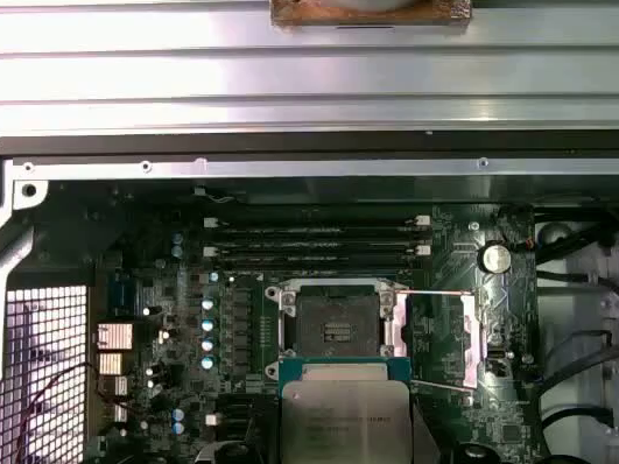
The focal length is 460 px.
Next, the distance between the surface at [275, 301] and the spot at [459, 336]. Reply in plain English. 13.4 cm or so.
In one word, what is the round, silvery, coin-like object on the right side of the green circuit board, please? Battery
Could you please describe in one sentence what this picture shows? A computer processor is held at the bottom of the view over a green motherboard with an open processor socket, inside a metal case with black cables on the right.
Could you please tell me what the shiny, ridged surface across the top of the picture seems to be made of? Silvery metal, likely aluminum
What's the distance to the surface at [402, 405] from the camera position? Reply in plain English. The camera is 15.2 cm from the surface at [402, 405].
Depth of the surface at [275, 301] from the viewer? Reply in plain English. 33.4 cm, roughly.
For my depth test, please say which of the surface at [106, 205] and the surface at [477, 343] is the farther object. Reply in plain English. Probably the surface at [477, 343].
